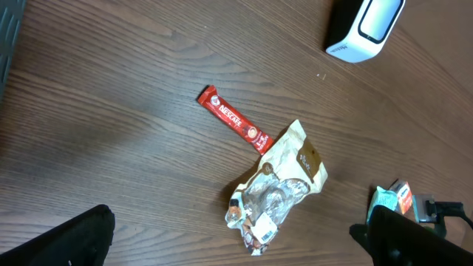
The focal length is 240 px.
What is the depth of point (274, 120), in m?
0.432
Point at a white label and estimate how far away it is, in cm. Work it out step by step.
Location: (264, 228)
Edge pixels: (256, 237), (272, 221)
Size in the image = √((272 - 256)² + (237 - 221)²) = 23 px
Physical size ≈ 3.9 cm
Depth = focal length · physical size / size in the image = 240 · 3.9 / 23 = 40.7 cm
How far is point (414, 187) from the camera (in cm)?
66.8
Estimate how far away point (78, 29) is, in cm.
28.9
